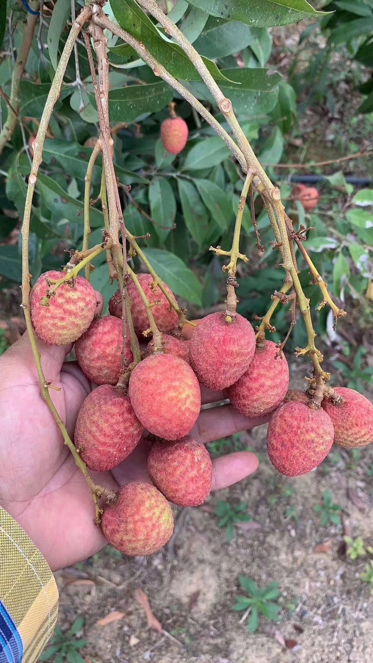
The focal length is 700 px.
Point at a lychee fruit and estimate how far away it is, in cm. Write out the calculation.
Position in the image: (106, 428)
Edge pixels: (101, 471), (111, 386)
Span in the image = sqrt((111 - 101)^2 + (471 - 386)^2) = 86 px
Actual span: about 4.2 cm
Distance from the camera = focal length * actual span / span in the image = 700 * 4.2 / 86 = 34.2 cm
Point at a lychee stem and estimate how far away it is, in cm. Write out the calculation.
Position in the image: (87, 201)
Edge pixels: (87, 280), (97, 141)
Span in the image = sqrt((97 - 87)^2 + (280 - 141)^2) = 139 px
Actual span: about 6.9 cm
Distance from the camera = focal length * actual span / span in the image = 700 * 6.9 / 139 = 34.7 cm
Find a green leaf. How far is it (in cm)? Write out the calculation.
Position in the image: (193, 211)
Edge pixels: (184, 180), (201, 247)
Span in the image = sqrt((201 - 184)^2 + (247 - 180)^2) = 69 px
Actual span: about 5.0 cm
Distance from the camera = focal length * actual span / span in the image = 700 * 5.0 / 69 = 50.7 cm
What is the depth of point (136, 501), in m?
0.339
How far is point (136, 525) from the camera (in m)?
0.335
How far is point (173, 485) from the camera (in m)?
0.346
